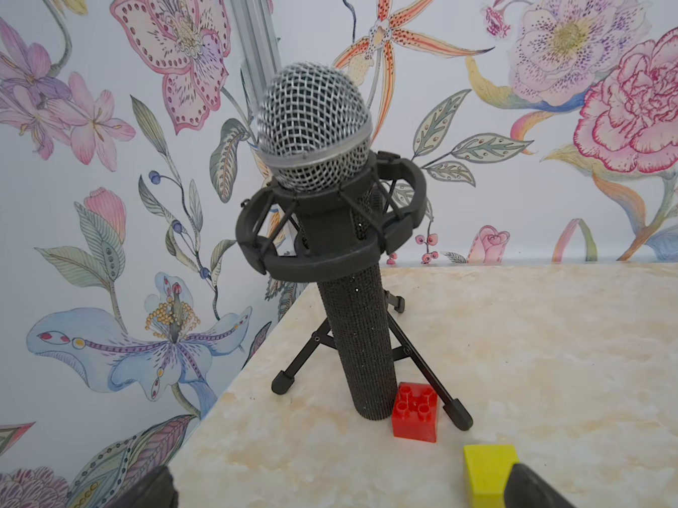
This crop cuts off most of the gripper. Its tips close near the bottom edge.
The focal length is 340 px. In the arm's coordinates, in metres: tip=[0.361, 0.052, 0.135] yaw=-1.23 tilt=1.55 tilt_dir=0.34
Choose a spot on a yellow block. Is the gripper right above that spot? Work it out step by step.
Yellow block: pixel (487, 469)
Where the gripper would land: below the image
Error right in the image ≈ 0.067 m
Error up in the image ≈ 0.067 m
Image right, in the arm's axes = (cos(yaw), sin(yaw)) = (cos(-1.23), sin(-1.23)) = (0.334, -0.942)
Image up, in the arm's axes = (-sin(yaw), cos(yaw)) = (0.942, 0.334)
Move = error right × image right + error up × image up = 0.067 × (0.334, -0.942) + 0.067 × (0.942, 0.334) = (0.085, -0.041) m
Goal = tip + move = (0.361, 0.052) + (0.085, -0.041) = (0.446, 0.011) m
Length of the move = √(0.085² + (-0.041)²) = 0.094 m
Lined up (within 0.02 m)? 0.094 ≥ 0.02, so no
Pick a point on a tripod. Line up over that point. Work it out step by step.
Tripod: pixel (419, 359)
Where the gripper would land: below the image
Error right in the image ≈ 0.046 m
Error up in the image ≈ 0.148 m
Image right, in the arm's axes = (cos(yaw), sin(yaw)) = (cos(-1.23), sin(-1.23)) = (0.334, -0.942)
Image up, in the arm's axes = (-sin(yaw), cos(yaw)) = (0.942, 0.334)
Move = error right × image right + error up × image up = 0.046 × (0.334, -0.942) + 0.148 × (0.942, 0.334) = (0.155, 0.006) m
Goal = tip + move = (0.361, 0.052) + (0.155, 0.006) = (0.516, 0.058) m
Length of the move = √(0.155² + 0.006²) = 0.155 m
Lined up already (within 0.02 m)? 0.155 ≥ 0.02, so no
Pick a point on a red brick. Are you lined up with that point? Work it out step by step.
Red brick: pixel (415, 412)
Where the gripper would land: below the image
Error right in the image ≈ 0.037 m
Error up in the image ≈ 0.124 m
Image right, in the arm's axes = (cos(yaw), sin(yaw)) = (cos(-1.23), sin(-1.23)) = (0.334, -0.942)
Image up, in the arm's axes = (-sin(yaw), cos(yaw)) = (0.942, 0.334)
Move = error right × image right + error up × image up = 0.037 × (0.334, -0.942) + 0.124 × (0.942, 0.334) = (0.129, 0.007) m
Goal = tip + move = (0.361, 0.052) + (0.129, 0.007) = (0.490, 0.059) m
Length of the move = √(0.129² + 0.007²) = 0.129 m
Lined up (within 0.02 m)? 0.129 ≥ 0.02, so no
